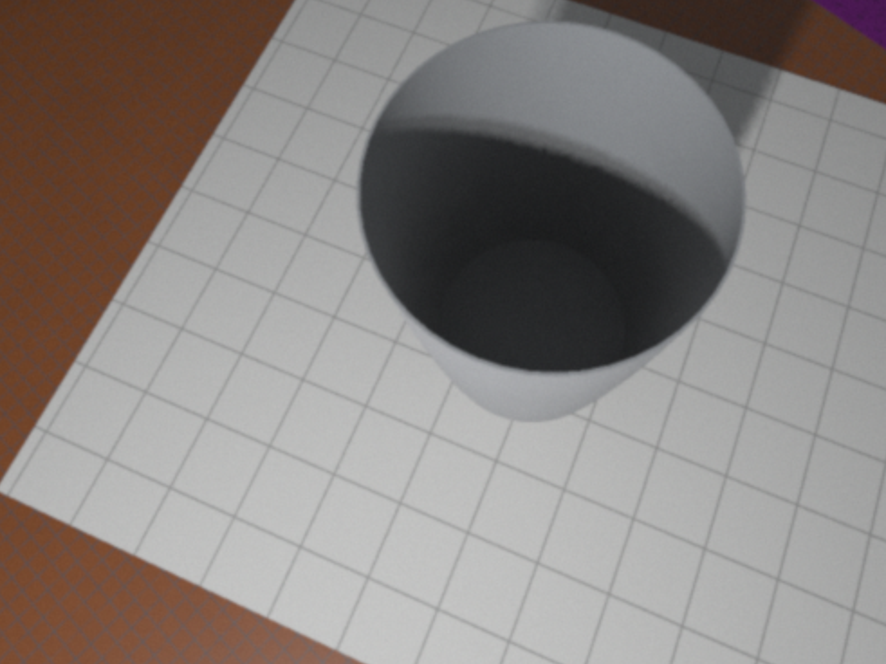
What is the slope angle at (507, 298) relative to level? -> Approximately 0°
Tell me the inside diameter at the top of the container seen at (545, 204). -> Approximately 117 mm
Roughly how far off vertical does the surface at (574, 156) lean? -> Approximately 2°
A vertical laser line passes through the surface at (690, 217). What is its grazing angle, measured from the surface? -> Approximately 1°
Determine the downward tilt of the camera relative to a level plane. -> Approximately 76°
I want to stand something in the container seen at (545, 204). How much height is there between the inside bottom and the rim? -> Approximately 185 mm
